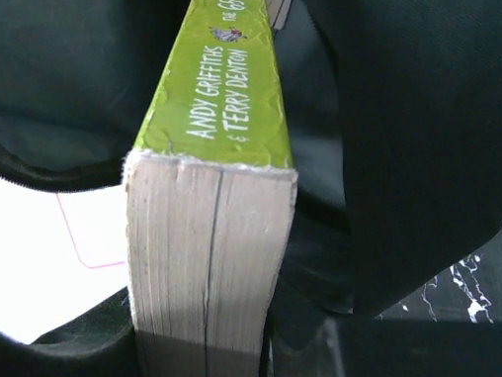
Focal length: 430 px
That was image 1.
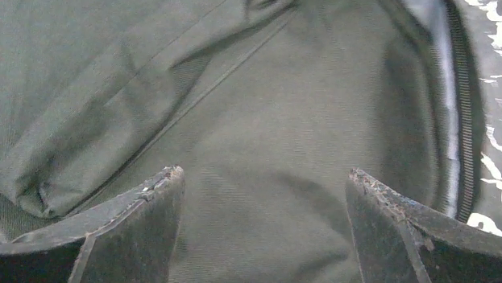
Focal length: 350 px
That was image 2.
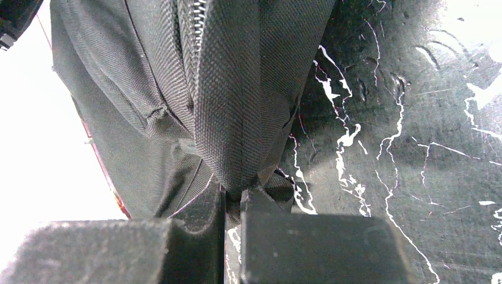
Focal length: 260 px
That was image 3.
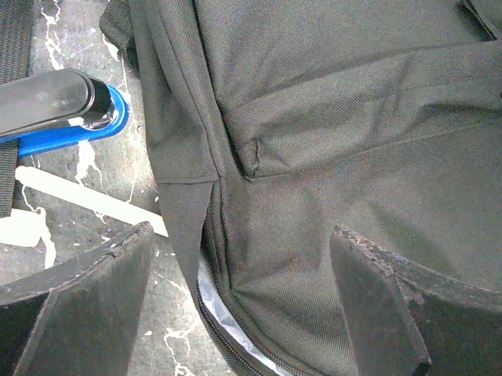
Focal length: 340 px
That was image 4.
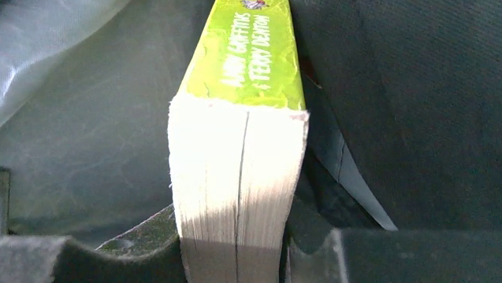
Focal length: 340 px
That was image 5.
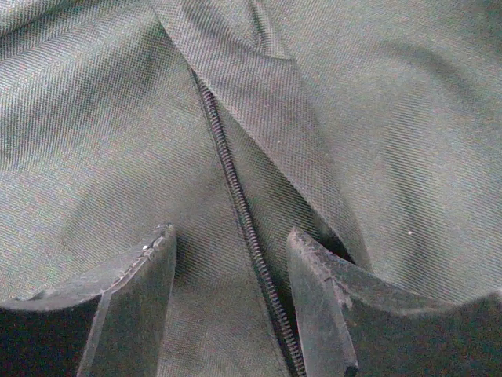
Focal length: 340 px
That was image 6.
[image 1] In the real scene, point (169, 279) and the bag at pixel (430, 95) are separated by 0.188 metres, point to point.
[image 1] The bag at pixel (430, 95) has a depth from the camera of 0.214 metres.
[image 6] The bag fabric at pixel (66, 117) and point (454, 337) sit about 0.162 metres from each other.
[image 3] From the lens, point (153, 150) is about 0.216 metres away.
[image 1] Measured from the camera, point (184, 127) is 0.068 metres away.
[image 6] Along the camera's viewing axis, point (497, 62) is 0.149 metres out.
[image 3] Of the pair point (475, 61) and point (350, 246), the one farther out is point (475, 61).
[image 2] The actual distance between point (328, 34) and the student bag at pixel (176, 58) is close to 0.112 metres.
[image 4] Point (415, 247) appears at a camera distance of 0.246 metres.
